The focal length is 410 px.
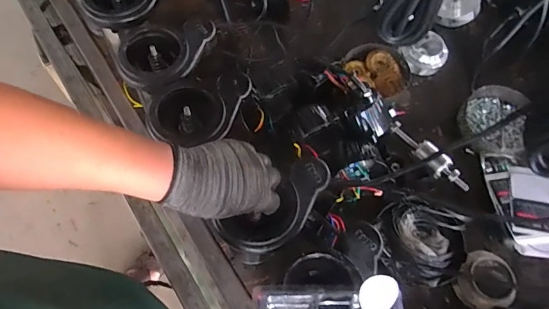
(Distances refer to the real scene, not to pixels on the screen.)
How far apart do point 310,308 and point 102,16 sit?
1.864ft

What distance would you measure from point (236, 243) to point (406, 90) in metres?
0.50

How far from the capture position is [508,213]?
2.345 feet

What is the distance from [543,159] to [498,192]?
1.232ft

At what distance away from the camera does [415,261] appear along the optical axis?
2.111 ft

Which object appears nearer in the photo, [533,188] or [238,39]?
[533,188]

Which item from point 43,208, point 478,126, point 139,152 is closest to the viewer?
point 139,152

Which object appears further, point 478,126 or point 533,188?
point 478,126

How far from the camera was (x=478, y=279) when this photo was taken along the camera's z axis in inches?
26.13

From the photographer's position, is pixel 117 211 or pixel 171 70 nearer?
pixel 171 70

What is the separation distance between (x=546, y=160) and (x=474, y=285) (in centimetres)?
34.0

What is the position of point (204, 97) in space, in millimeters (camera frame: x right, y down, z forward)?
(-107, -88, 625)

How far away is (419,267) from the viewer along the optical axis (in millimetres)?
643

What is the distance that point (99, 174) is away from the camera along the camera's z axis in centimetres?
38.9

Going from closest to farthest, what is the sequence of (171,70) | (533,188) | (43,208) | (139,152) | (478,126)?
(139,152) < (171,70) < (533,188) < (478,126) < (43,208)

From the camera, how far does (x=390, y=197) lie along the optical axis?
695 millimetres

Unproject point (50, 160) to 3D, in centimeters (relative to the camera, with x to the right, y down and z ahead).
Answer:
(-20.1, 0.5, 35.8)

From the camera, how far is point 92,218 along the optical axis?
60.81 inches

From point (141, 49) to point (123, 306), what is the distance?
1.485ft

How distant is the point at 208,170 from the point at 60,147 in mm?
151

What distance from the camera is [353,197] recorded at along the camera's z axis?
0.66m

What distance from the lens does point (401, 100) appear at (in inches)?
32.46

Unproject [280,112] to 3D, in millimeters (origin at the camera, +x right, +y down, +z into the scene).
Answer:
(11, -82, 806)
